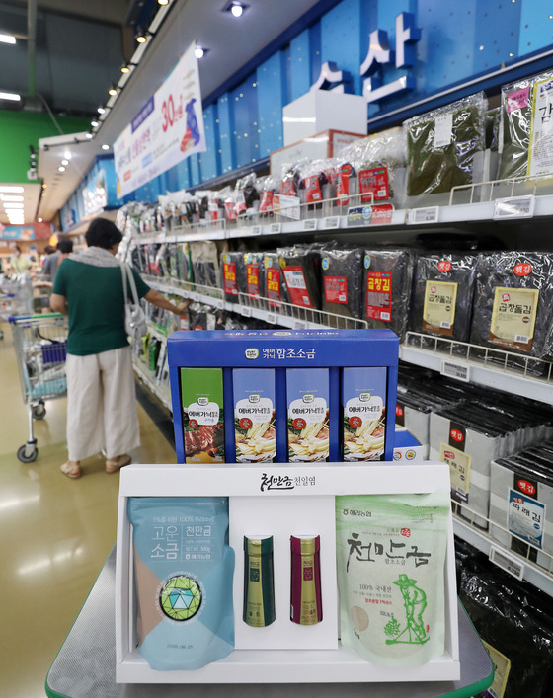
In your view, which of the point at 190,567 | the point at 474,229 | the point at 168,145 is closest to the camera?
the point at 190,567

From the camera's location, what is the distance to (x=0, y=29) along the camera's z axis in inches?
298

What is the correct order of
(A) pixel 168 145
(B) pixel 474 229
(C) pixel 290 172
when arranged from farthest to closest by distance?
(A) pixel 168 145, (C) pixel 290 172, (B) pixel 474 229

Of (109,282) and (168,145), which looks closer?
(109,282)

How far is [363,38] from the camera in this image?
2.78 metres

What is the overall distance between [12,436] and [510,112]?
14.4 feet

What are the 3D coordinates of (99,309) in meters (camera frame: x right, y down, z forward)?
(-1.17, -0.26, 2.91)

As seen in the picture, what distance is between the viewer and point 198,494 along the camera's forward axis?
75 cm

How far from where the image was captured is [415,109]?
7.54 ft

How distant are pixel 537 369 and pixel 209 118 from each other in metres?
4.98

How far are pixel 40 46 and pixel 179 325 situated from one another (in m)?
7.87

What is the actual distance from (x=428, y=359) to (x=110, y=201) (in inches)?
347

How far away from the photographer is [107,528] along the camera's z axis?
2.64 metres

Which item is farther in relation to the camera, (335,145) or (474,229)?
(335,145)

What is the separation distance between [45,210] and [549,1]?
2270cm

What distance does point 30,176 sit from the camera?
1043 centimetres

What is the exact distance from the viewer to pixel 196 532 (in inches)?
29.6

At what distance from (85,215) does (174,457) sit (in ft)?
33.6

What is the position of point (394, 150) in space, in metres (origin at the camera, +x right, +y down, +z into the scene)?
(0.41, -0.69, 1.54)

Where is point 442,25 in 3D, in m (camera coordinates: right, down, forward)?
(0.85, -1.66, 2.25)

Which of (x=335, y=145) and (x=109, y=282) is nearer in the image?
(x=335, y=145)

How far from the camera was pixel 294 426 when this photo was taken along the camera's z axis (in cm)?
83

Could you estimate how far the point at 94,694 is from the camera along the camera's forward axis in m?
0.75
